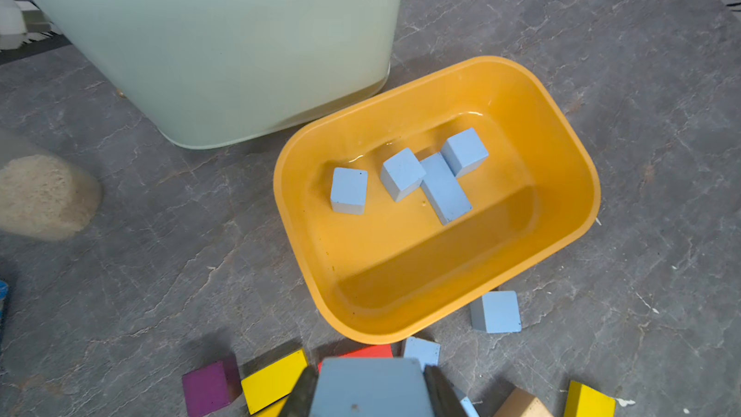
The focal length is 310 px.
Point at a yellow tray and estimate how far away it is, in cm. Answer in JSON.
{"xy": [577, 186], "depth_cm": 26.3}
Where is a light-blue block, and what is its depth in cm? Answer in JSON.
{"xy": [372, 412], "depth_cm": 7.4}
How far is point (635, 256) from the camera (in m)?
0.306
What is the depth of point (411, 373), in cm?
8.5
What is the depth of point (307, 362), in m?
0.249
